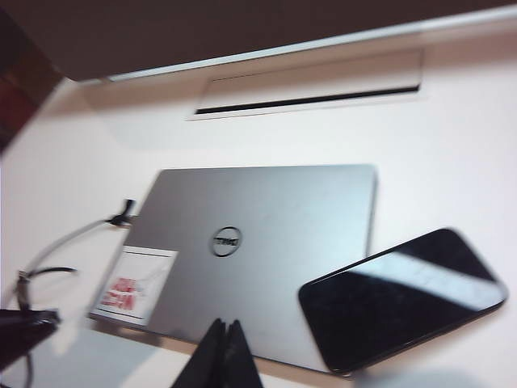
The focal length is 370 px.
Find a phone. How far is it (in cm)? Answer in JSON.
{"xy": [400, 295], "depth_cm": 32.1}
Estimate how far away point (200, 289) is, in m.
0.41
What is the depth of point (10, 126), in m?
2.45
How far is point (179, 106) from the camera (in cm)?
69.8
